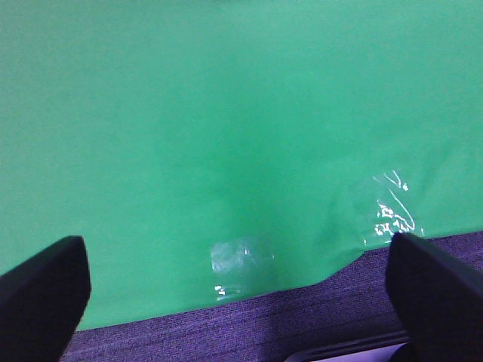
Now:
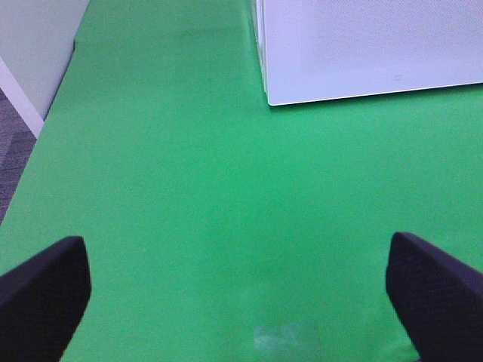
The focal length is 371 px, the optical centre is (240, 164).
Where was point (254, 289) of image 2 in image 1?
[210, 207]
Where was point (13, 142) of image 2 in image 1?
out of view
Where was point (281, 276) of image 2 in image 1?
[235, 192]
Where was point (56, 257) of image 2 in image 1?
on the gripper
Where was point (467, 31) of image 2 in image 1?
out of view
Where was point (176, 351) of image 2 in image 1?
[139, 271]
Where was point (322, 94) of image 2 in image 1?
out of view
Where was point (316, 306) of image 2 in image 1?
[270, 219]
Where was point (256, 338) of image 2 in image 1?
[214, 254]
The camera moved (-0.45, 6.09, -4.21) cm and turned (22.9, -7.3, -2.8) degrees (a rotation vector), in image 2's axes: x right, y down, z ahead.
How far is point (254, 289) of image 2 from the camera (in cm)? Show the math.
Same point in image 1: (210, 207)
Lens distortion: small
With the camera's turn undone = (210, 207) rotated by (-22.9, 7.3, 2.8) degrees = (251, 373)
Shift in y = 373 - 289 = 84 px
Pixels from centre = 373 - 164 = 209 px
Depth = (focal length * move down - pixels from centre * move ahead) / shift = (371 * 6.09 - 209 * (-4.21)) / 84 = (2259.39 - (-879.89)) / 84 = 3139.28 / 84 = 37.4 cm
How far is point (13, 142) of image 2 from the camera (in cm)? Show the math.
Same point in image 1: out of view, so can't triangulate
Depth ~ 164.5 cm
